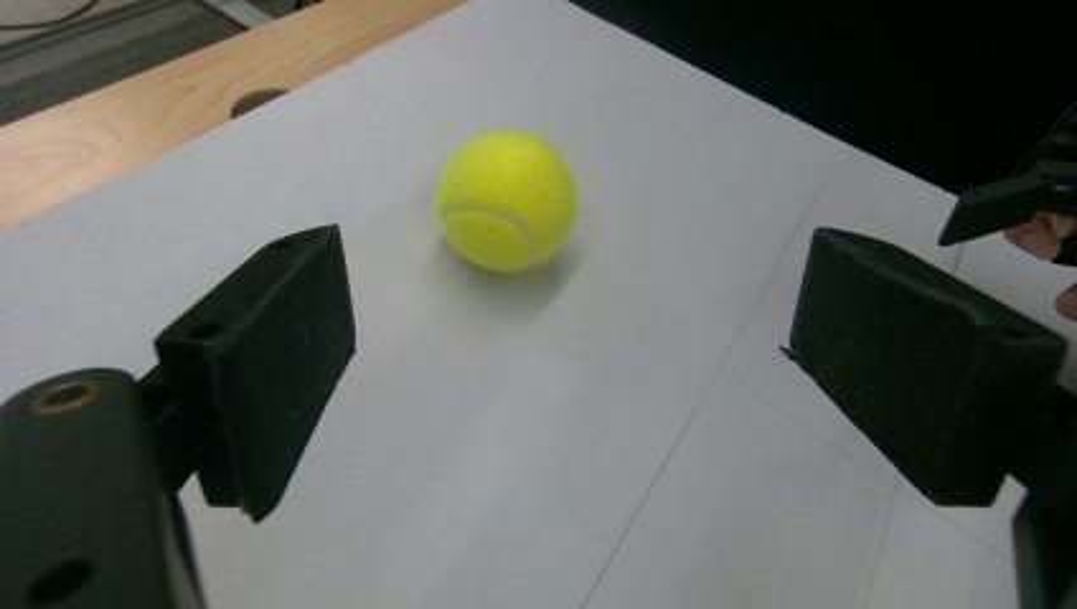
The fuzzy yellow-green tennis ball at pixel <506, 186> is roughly 2.4 inches across.
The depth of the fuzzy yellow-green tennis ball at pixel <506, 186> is 9.2 inches.
